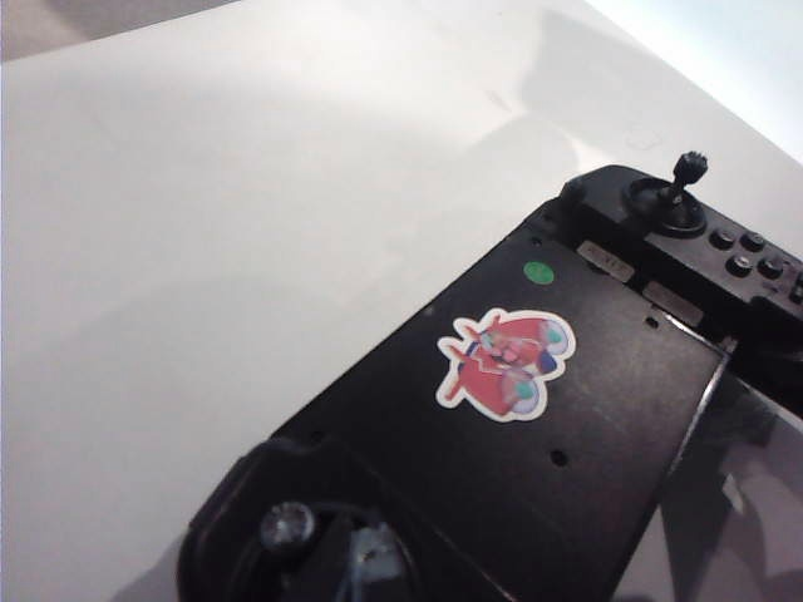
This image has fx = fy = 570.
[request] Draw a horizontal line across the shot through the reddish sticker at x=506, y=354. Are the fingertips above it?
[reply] No.
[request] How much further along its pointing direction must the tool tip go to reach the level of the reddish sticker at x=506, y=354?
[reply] The forward distance from the fingertips along the gripper's axis to the reddish sticker at x=506, y=354 is 2.7in.
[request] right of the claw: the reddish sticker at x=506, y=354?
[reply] yes
